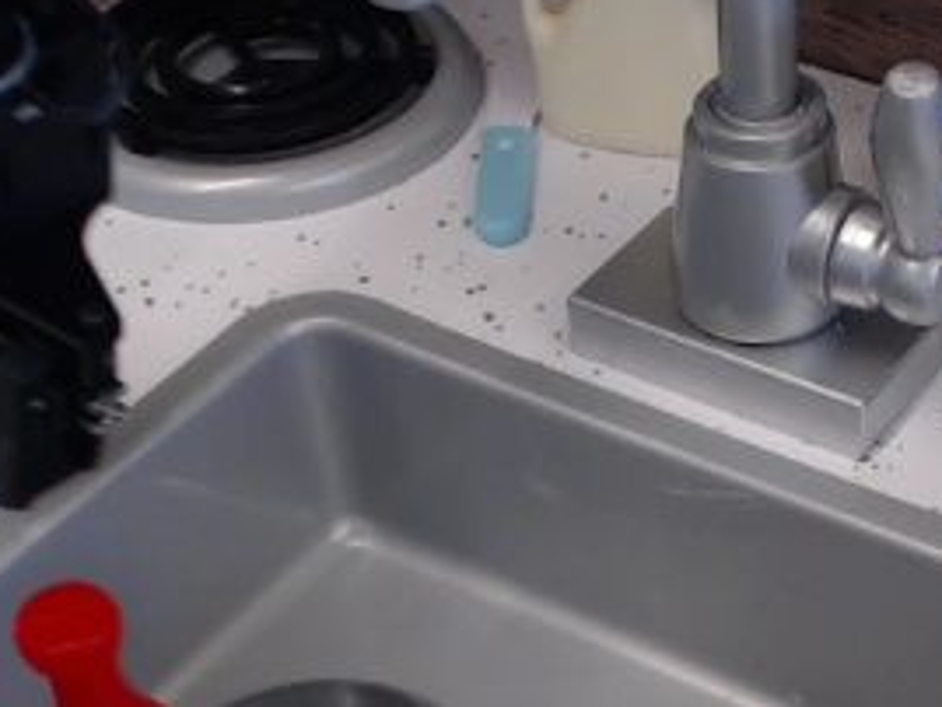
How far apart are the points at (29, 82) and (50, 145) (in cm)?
2.0
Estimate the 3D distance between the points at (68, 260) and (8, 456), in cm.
5.1
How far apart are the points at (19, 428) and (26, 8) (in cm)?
9.6
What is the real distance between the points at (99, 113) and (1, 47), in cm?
3.4
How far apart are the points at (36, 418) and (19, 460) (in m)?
0.017
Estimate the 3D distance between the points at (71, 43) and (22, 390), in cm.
7.5
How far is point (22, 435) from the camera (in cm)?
48.0
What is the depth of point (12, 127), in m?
0.451
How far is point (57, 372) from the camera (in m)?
0.473
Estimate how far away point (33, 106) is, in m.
0.452
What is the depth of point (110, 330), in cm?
46.0
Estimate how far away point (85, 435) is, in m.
0.511
